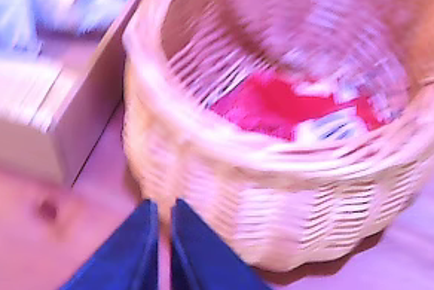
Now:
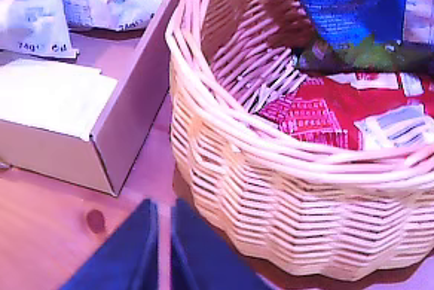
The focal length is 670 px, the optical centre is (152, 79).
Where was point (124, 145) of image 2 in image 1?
[79, 139]
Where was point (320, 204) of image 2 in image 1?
[256, 192]
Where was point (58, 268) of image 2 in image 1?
[8, 254]
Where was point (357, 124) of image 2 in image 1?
[297, 125]
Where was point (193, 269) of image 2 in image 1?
on the gripper
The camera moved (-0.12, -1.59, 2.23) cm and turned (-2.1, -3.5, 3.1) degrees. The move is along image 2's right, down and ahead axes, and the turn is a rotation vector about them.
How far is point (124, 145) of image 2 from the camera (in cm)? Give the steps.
Same point in image 1: (79, 139)
Lens distortion: small
With the camera's turn undone = (79, 139) rotated by (2.1, 3.5, -3.1) degrees = (123, 117)
Disparity in y = 117 - 145 = -28 px
Pixels from centre = 117 - 79 = 38 px
Depth = (focal length * move down - pixels from centre * move ahead) / disparity = (670 * (-1.59) - 38 * 2.23) / (-28) = (-1065.3 - 84.74) / (-28) = -1150.04 / (-28) = 41.1 cm
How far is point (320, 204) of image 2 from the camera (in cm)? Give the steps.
Same point in image 1: (256, 192)
Lens distortion: small
With the camera's turn undone = (256, 192) rotated by (2.1, 3.5, -3.1) degrees = (303, 161)
Disparity in y = 161 - 204 = -43 px
Pixels from centre = 161 - 79 = 82 px
Depth = (focal length * move down - pixels from centre * move ahead) / disparity = (670 * (-1.59) - 82 * 2.23) / (-43) = (-1065.3 - 182.86) / (-43) = -1248.16 / (-43) = 29.0 cm
